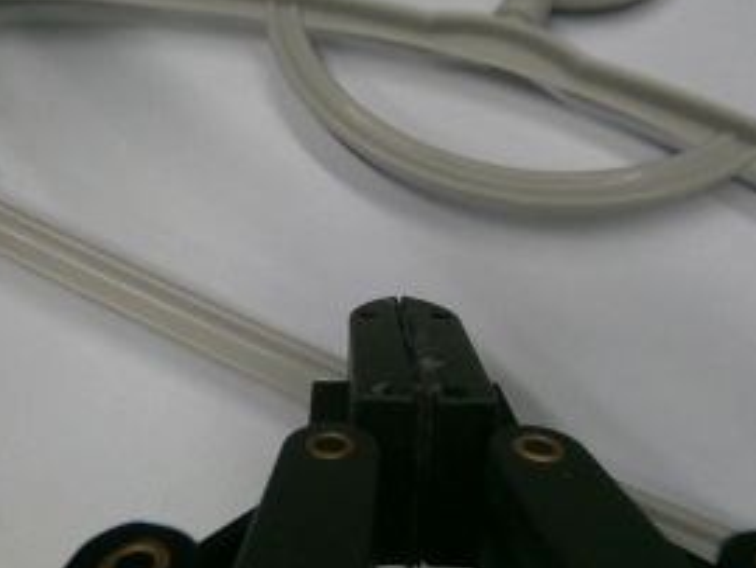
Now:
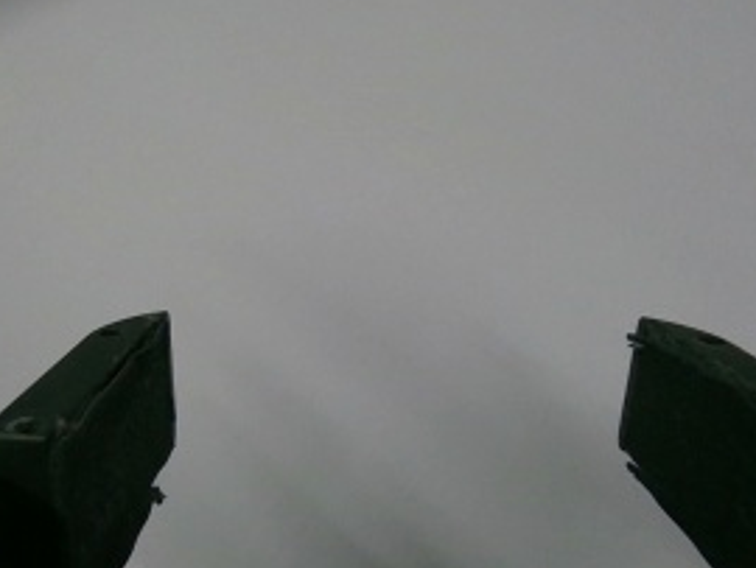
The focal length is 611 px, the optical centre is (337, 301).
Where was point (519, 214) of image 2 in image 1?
[702, 372]
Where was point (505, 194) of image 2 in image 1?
[680, 327]
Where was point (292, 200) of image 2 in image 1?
[328, 289]
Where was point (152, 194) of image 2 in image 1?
[115, 247]
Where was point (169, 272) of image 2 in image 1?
[122, 406]
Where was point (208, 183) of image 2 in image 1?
[202, 237]
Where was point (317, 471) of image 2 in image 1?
out of view
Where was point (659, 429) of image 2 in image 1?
on the gripper
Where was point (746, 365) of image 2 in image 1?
on the gripper
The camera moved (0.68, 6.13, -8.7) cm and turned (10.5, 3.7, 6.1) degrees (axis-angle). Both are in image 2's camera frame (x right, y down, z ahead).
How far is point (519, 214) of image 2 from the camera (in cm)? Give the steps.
Same point in image 1: (702, 372)
Lens distortion: small
Corrected for the turn = (702, 372) rotated by (-10.5, -3.7, -6.1) degrees = (672, 447)
Shift in y = 447 - 214 = 233 px
Pixels from centre = 447 - 301 = 146 px
Depth = (focal length * move down - pixels from centre * move ahead) / shift = (611 * 6.13 - 146 * (-8.7)) / 233 = (3745.43 - (-1270.2)) / 233 = 5015.63 / 233 = 21.5 cm
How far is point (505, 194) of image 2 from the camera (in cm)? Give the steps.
Same point in image 1: (680, 327)
Lens distortion: small
Corrected for the turn = (680, 327) rotated by (-10.5, -3.7, -6.1) degrees = (642, 404)
Shift in y = 404 - 194 = 210 px
Pixels from centre = 404 - 301 = 103 px
Depth = (focal length * move down - pixels from centre * move ahead) / shift = (611 * 6.13 - 103 * (-8.7)) / 210 = (3745.43 - (-896.1)) / 210 = 4641.53 / 210 = 22.1 cm
